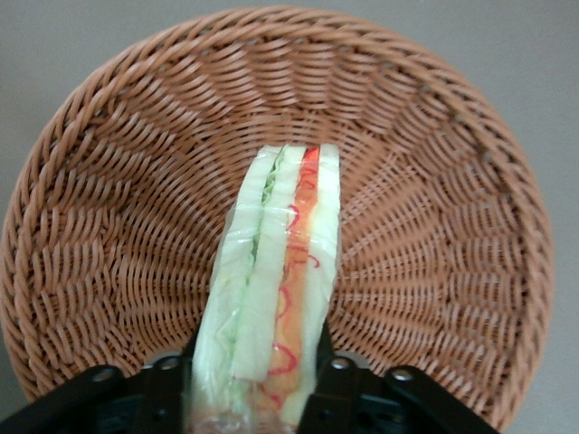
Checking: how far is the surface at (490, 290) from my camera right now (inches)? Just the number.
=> 8.0
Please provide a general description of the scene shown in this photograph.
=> A round, brown woven basket rests on a plain grey surface and is viewed from above. A sandwich in clear wrapping, with white bread and green and orange-red fillings, appears in front of it. Black gripper parts are visible at the lower edge of the photograph.
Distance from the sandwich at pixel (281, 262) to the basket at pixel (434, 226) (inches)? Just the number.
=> 4.9
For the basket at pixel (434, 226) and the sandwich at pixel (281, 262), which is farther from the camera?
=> basket
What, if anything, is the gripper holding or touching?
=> The gripper is holding a wrapped sandwich.
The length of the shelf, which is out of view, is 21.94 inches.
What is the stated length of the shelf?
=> 21.94 inches
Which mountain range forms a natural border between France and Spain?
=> The Pyrenees
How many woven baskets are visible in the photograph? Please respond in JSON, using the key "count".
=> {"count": 1}
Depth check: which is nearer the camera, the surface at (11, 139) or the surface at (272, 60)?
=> surface at (272, 60)
